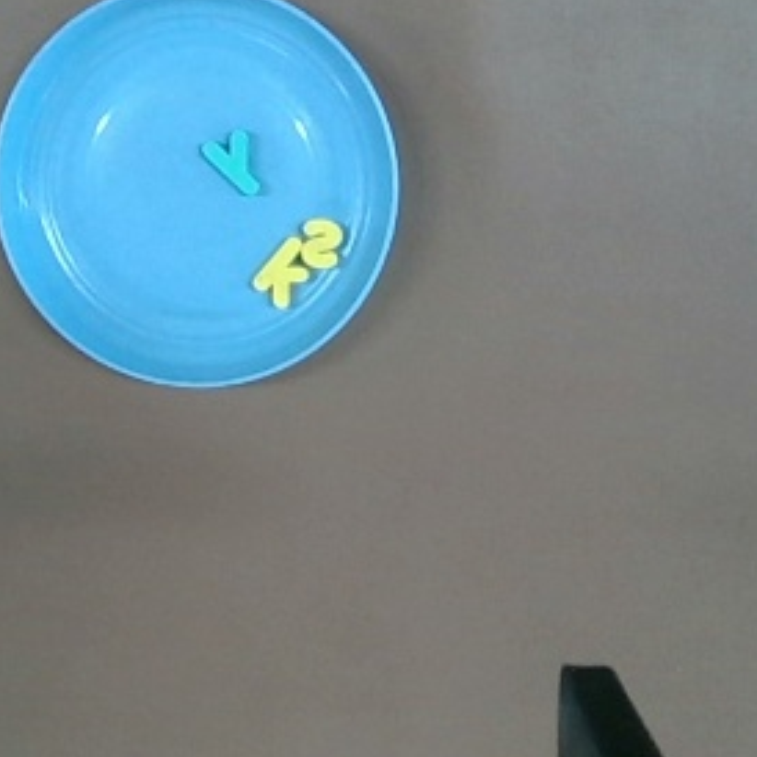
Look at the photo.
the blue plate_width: 7.8 inches
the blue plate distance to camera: 21.4 inches
